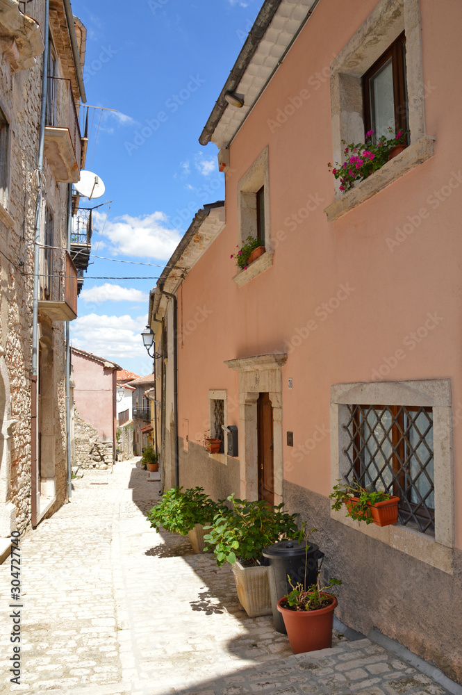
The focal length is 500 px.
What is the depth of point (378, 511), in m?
3.48
